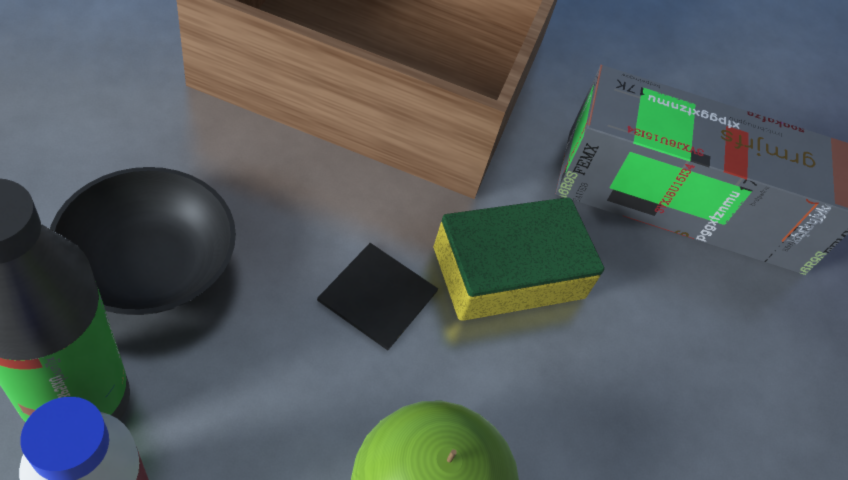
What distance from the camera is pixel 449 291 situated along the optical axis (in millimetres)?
494

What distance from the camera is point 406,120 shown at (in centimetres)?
51.0

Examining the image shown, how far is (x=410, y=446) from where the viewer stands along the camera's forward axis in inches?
14.14

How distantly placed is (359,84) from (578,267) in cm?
17.9

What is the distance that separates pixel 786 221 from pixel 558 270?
0.545 ft

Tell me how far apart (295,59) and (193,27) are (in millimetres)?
73

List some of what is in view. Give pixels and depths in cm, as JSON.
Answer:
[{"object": "bowl", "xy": [149, 237], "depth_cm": 48.0}, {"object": "sponge", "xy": [516, 257], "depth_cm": 47.7}]

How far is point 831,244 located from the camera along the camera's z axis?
0.524 m

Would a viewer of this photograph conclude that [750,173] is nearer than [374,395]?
No

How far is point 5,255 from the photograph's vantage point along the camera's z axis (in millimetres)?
286

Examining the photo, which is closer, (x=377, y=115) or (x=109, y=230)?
(x=109, y=230)

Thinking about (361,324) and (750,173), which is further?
(750,173)

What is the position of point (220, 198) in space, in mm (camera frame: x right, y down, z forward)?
(-123, -25, 477)

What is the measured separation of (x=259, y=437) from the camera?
425 millimetres

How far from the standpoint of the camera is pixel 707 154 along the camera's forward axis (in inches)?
19.94

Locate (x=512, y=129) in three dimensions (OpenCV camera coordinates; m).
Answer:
(0.066, -0.083, 0.589)

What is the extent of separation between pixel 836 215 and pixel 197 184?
0.404 metres

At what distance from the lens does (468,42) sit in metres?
0.633
